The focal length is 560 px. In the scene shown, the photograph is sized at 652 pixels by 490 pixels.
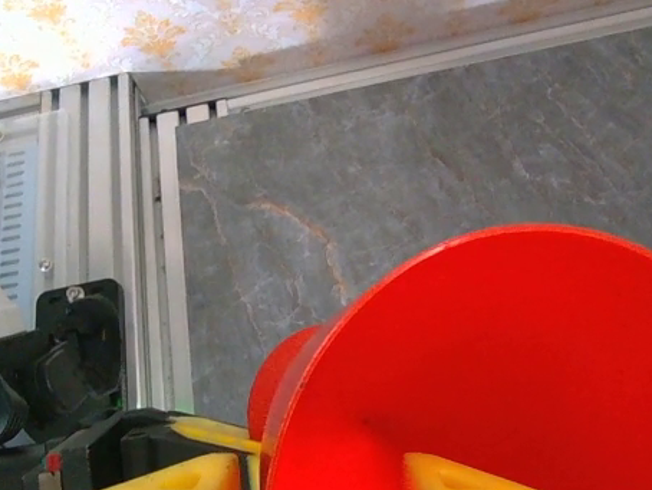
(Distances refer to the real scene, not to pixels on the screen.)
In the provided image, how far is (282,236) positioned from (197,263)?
2.83 inches

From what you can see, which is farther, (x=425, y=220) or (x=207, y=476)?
(x=425, y=220)

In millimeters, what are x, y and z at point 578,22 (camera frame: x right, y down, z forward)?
(234, -206, 528)

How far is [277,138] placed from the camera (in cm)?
49.3

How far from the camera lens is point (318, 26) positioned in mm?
536

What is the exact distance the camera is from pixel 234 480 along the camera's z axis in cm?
8.5

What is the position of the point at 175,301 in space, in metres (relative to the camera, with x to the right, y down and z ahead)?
(-0.119, 0.044, 0.442)

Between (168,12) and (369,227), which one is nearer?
(369,227)

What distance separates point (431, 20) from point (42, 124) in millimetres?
385

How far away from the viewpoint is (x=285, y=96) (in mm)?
528

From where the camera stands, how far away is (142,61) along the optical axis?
53.6 cm

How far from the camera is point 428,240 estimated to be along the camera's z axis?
437 millimetres

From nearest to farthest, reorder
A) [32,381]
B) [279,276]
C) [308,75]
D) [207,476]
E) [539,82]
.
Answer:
[207,476] → [32,381] → [279,276] → [539,82] → [308,75]

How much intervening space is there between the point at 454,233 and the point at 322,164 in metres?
0.124

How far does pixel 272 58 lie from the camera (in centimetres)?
56.1

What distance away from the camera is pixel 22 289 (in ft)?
1.515

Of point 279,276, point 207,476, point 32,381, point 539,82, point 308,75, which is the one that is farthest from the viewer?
point 308,75

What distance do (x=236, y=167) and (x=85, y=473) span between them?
0.343 m

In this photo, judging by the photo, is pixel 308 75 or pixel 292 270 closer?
pixel 292 270

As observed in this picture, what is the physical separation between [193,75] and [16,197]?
0.664ft

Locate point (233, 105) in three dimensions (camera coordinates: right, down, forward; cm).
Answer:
(-8.7, -13.1, 53.2)

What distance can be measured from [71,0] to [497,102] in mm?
366

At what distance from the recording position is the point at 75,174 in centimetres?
50.2
